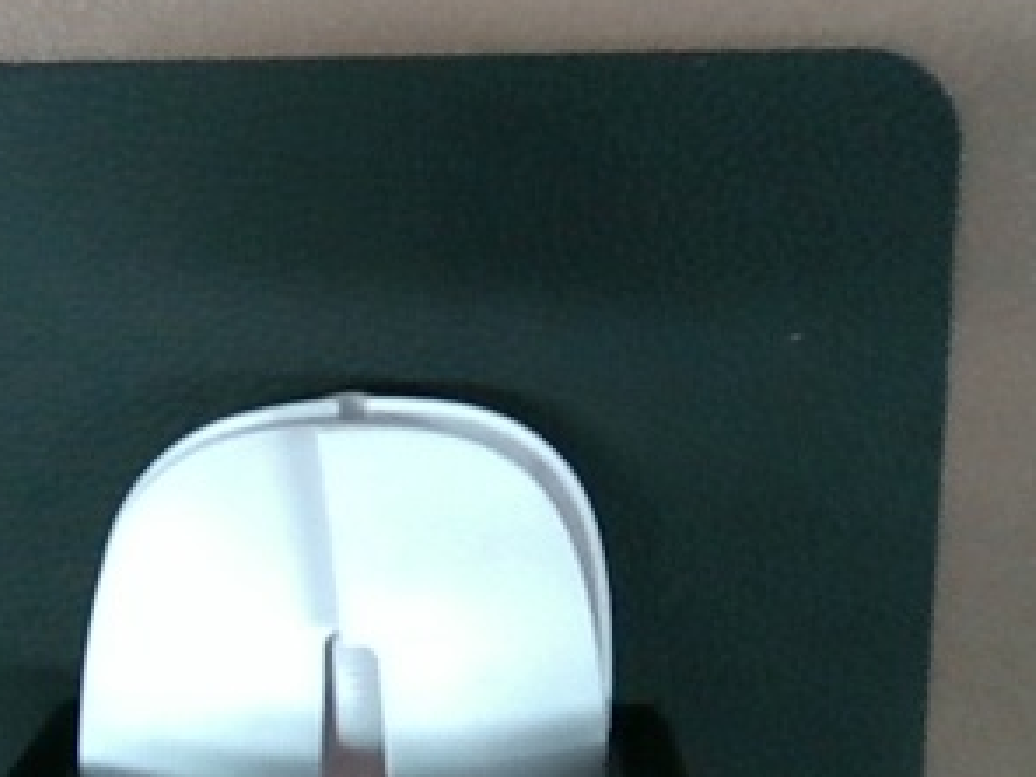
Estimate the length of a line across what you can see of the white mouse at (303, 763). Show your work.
True size ~ 5.6 cm
Opposite edges: (82, 763), (603, 763)
Apparent size = 603 - 82 = 521 px
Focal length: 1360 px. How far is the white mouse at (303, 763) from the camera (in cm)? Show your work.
Depth = focal length * true size / apparent size = 1360 * 5.6 / 521 = 14.6 cm
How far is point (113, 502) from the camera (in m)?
0.161
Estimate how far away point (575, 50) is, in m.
0.152
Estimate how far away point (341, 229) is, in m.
0.155
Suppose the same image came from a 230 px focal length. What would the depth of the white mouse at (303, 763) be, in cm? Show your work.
Depth = focal length * true size / apparent size = 230 * 5.6 / 521 = 2.5 cm
